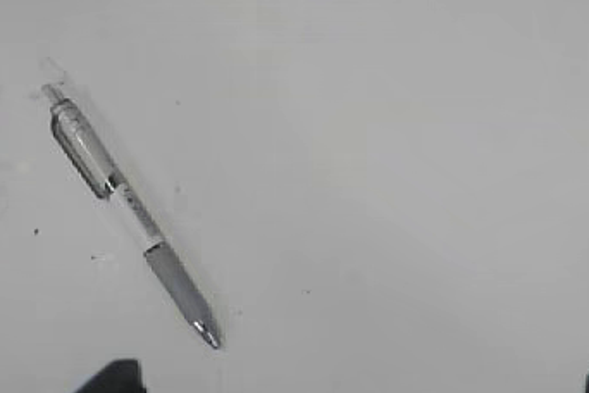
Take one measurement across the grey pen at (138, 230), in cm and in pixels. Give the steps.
Actual span ~ 15.0 cm
Endpoints: (44, 88), (216, 348)
Apparent span = sqrt((216 - 44)**2 + (348 - 88)**2) = 312 px
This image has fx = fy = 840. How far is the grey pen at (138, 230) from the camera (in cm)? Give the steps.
Distance = focal length * actual span / apparent span = 840 * 15.0 / 312 = 40.4 cm
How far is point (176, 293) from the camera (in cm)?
39.2
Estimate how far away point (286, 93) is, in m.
0.415
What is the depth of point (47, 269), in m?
0.400
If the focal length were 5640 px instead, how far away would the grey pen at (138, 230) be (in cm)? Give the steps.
Distance = focal length * actual span / apparent span = 5640 * 15.0 / 312 = 271.2 cm
